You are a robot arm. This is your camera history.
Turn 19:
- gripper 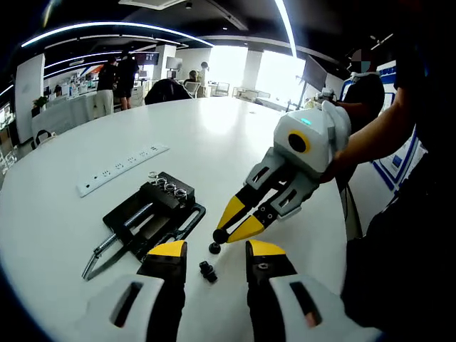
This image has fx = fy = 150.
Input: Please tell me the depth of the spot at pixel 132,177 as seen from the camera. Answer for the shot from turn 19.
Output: 31.0 centimeters
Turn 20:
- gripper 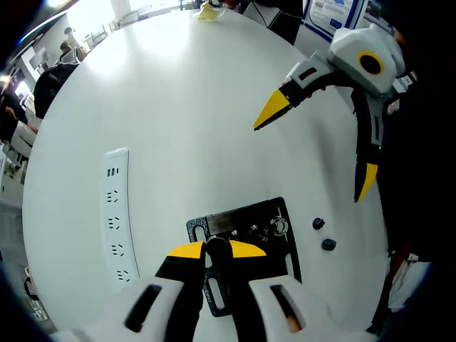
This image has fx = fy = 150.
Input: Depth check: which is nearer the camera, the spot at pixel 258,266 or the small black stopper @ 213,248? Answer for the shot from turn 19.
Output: The spot at pixel 258,266
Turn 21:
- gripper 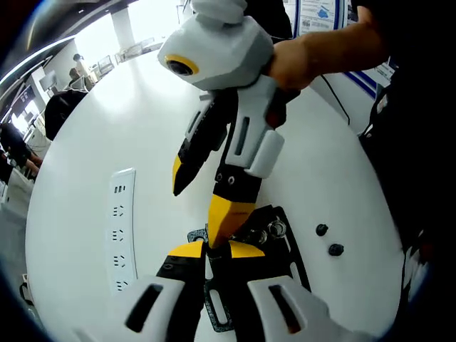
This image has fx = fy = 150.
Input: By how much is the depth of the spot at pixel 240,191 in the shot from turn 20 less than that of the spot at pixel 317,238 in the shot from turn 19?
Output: 5.3 centimeters
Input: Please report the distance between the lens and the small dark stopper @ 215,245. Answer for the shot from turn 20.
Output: 11.9 centimeters
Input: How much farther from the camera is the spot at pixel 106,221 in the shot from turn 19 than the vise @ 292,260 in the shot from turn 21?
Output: 3.5 centimeters
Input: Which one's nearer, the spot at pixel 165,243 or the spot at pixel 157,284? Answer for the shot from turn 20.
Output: The spot at pixel 157,284
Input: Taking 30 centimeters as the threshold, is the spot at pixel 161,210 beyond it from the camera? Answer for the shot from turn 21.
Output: No
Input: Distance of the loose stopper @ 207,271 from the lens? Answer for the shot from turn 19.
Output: 17.6 centimeters
